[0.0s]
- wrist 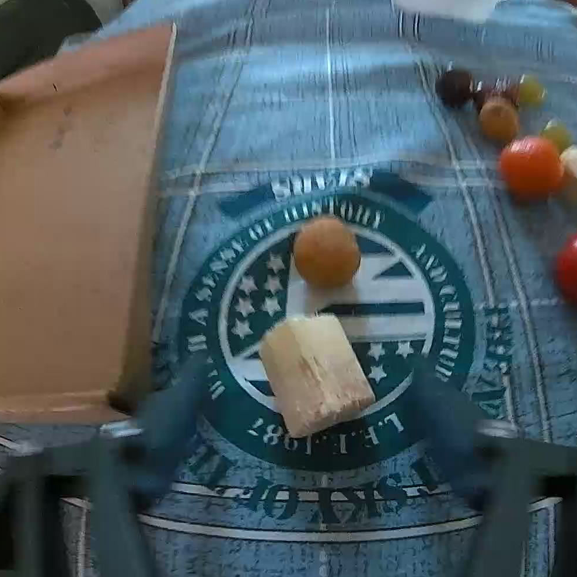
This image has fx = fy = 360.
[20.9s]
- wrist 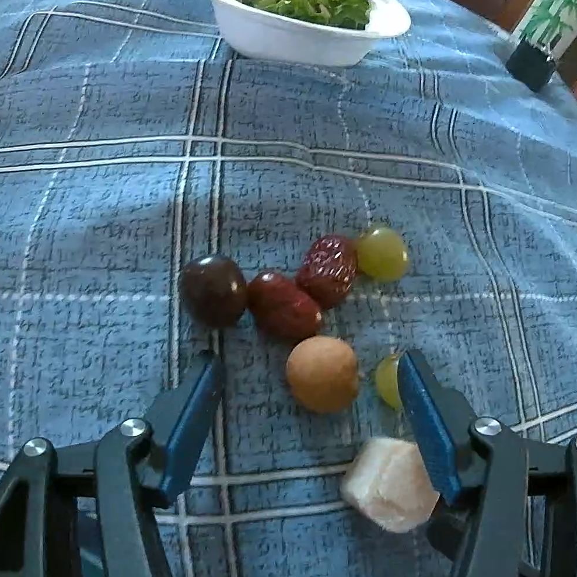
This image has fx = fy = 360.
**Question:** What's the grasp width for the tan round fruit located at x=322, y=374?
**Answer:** I'd say 0.025 m.

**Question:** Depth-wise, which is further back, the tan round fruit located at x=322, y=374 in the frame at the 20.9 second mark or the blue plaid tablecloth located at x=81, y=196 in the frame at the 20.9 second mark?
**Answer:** My answer is the blue plaid tablecloth.

